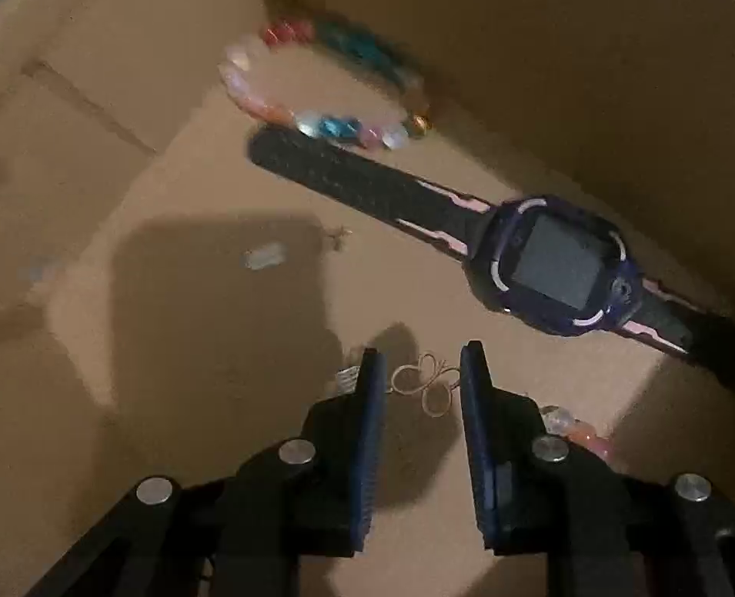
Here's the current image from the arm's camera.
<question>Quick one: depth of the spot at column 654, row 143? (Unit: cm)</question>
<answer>10.7 cm</answer>
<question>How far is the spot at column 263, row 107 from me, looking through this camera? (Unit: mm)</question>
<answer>197 mm</answer>
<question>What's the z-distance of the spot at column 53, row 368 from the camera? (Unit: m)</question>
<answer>0.213 m</answer>
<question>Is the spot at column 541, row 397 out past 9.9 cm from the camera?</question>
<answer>Yep</answer>
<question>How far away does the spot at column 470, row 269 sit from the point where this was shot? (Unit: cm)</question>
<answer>16.8 cm</answer>
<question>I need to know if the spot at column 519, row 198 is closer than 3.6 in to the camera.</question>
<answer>Nope</answer>
